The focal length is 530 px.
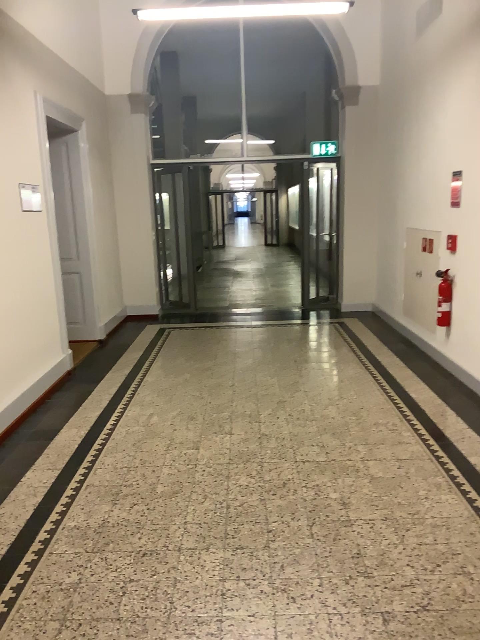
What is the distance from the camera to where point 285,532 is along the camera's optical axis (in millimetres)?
2490

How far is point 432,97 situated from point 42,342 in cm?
412

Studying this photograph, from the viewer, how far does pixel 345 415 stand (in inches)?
150

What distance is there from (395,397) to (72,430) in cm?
241

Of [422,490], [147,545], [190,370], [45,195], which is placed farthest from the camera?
[190,370]

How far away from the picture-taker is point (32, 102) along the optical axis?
14.3ft

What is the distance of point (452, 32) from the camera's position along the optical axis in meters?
4.40

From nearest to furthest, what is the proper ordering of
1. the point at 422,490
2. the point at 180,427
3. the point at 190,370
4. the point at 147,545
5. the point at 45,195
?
the point at 147,545, the point at 422,490, the point at 180,427, the point at 45,195, the point at 190,370

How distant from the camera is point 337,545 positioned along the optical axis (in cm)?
238

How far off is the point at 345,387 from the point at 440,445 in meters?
1.14

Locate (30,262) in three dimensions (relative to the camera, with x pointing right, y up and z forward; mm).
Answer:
(-1678, 405, 4262)

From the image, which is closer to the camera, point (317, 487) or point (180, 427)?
point (317, 487)

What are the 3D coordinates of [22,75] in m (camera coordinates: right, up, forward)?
(-1.71, 1.88, 4.19)

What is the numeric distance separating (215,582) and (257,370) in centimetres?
280

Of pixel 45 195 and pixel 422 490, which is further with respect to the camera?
pixel 45 195

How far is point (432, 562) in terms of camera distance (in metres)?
2.25

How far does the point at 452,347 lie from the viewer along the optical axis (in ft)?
15.5

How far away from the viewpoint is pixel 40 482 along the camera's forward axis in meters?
3.00

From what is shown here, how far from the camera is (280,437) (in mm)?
3510

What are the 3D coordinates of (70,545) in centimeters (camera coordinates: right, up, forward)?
(-78, -107, 244)

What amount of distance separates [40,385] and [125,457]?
140cm

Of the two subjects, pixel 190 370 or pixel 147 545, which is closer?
pixel 147 545

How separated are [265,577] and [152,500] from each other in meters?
0.83
